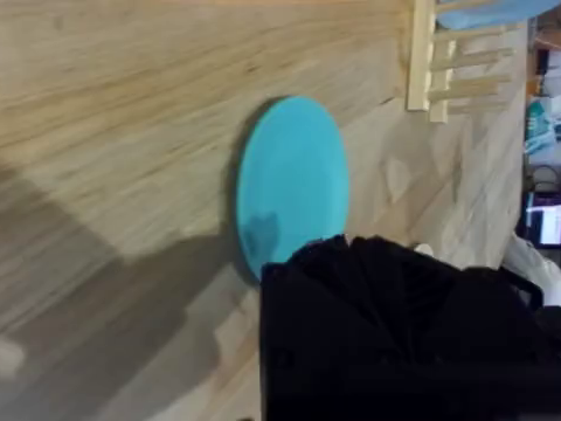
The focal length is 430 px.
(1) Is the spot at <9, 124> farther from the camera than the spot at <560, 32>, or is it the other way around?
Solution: the spot at <560, 32>
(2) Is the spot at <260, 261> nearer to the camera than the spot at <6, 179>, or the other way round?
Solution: the spot at <6, 179>
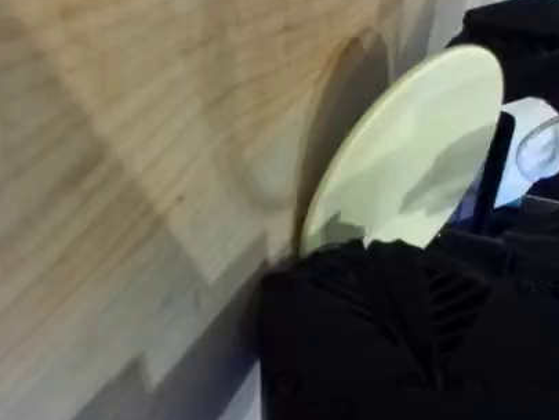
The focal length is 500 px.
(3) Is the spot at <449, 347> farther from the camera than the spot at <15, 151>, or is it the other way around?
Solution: the spot at <449, 347>
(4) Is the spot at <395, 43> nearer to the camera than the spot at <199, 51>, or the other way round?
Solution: the spot at <199, 51>
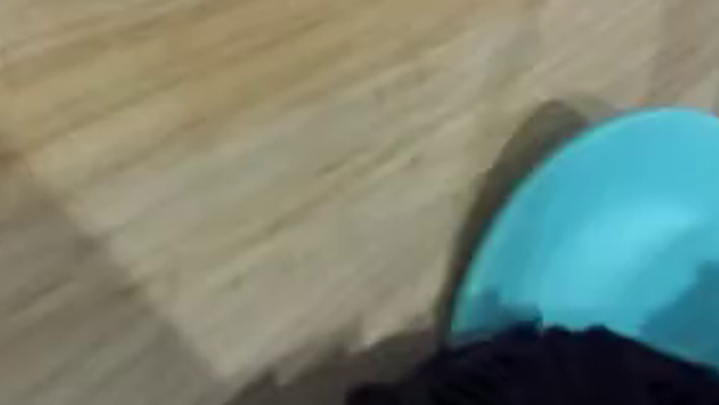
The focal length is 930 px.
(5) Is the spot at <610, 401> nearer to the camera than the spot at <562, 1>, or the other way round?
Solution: the spot at <610, 401>
